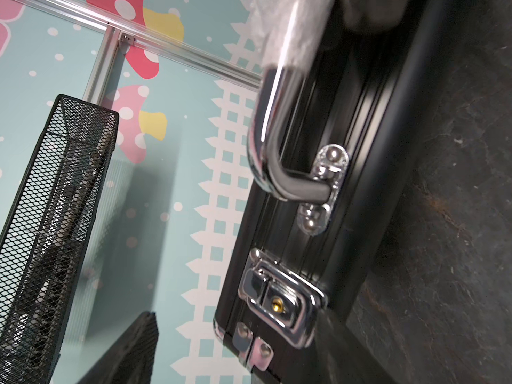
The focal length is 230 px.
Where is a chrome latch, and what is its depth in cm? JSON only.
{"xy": [284, 299], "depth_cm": 10.2}
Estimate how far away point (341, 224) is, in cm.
9.4
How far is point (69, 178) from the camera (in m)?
0.348
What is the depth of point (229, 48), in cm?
63.4
